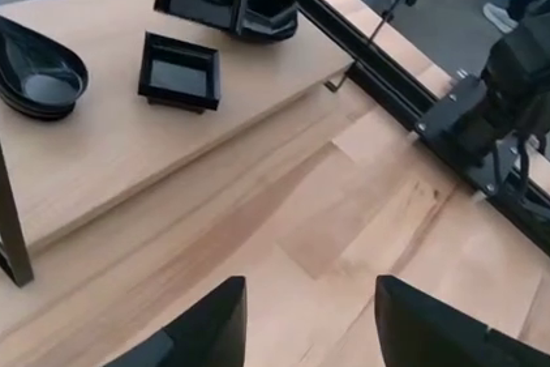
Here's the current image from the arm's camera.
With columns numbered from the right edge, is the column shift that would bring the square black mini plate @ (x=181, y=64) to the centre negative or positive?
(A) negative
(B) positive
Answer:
A
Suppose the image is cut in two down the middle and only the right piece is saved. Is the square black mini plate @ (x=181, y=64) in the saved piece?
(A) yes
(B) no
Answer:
B
